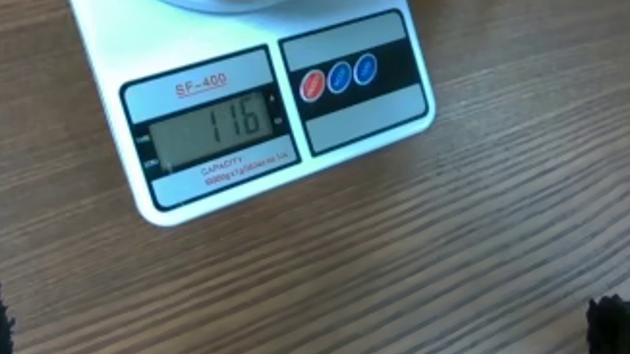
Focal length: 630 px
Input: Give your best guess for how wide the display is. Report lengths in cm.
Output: roughly 2.0 centimetres
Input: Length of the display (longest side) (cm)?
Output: Estimated 5.2 centimetres.
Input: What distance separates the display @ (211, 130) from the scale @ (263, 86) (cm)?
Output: About 3.1 centimetres.
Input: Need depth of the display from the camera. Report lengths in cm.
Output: Roughly 26.9 centimetres from the viewpoint.
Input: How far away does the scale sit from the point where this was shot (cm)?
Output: It's roughly 27.9 centimetres from the lens.
